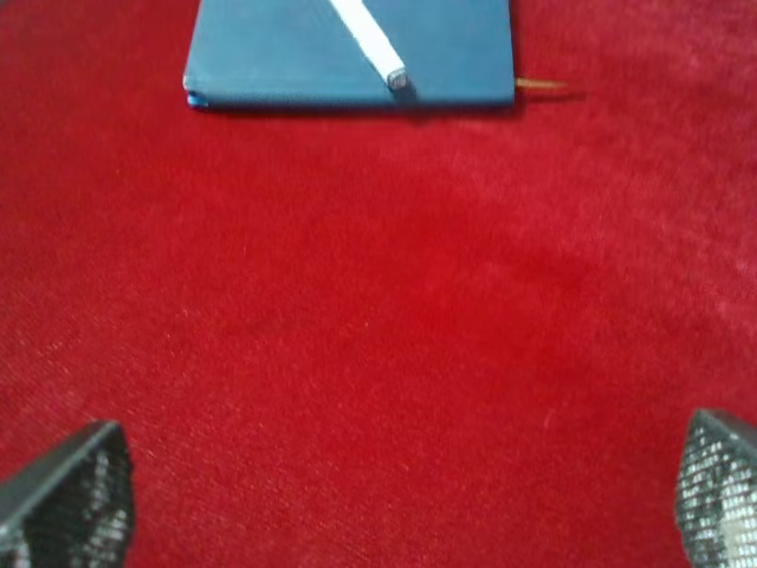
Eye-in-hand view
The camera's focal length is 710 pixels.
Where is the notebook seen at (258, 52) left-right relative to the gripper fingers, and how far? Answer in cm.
8.1cm left, more or less.
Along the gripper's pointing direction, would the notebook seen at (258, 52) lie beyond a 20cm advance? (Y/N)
Y
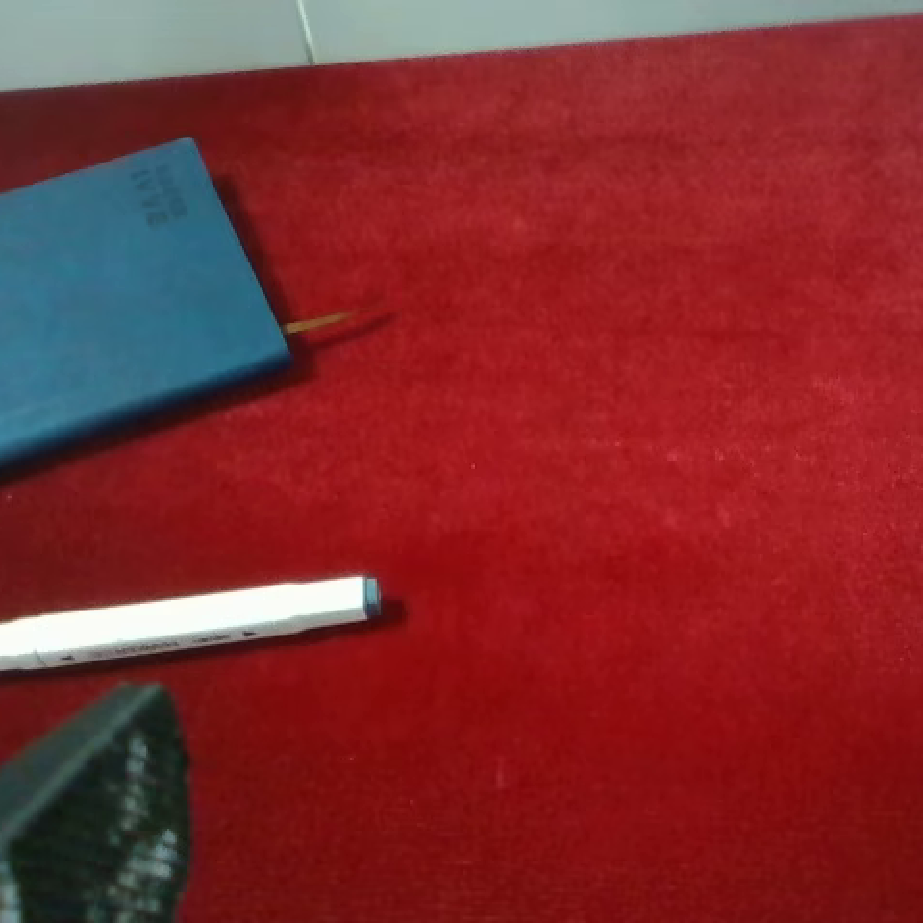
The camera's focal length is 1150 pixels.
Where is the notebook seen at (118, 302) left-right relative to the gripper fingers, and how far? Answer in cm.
20.4cm left, more or less.
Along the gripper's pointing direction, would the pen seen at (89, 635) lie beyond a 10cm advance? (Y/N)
Y
